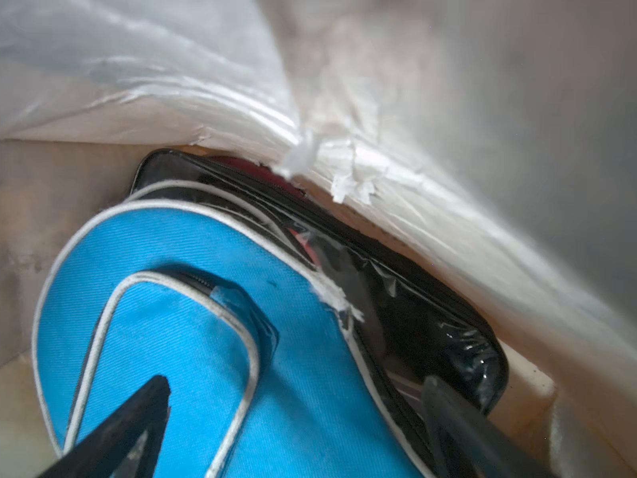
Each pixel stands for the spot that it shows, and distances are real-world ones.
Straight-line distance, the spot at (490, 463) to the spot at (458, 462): 20 mm.
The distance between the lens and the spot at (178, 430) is 134 mm.
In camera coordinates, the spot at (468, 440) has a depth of 77 mm.
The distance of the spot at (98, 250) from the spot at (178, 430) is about 99 mm.
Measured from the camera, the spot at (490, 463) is 70 mm away.
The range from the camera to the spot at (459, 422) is 81 mm.
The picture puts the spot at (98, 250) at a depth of 134 mm.
